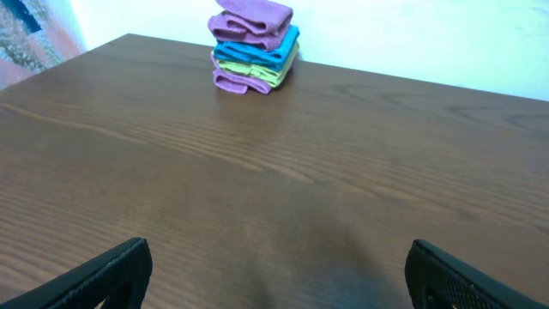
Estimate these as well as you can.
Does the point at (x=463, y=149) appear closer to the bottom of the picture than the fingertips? no
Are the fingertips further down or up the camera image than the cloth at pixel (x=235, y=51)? down
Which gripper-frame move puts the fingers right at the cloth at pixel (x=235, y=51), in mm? 67 to the left / 23 up / 404 forward
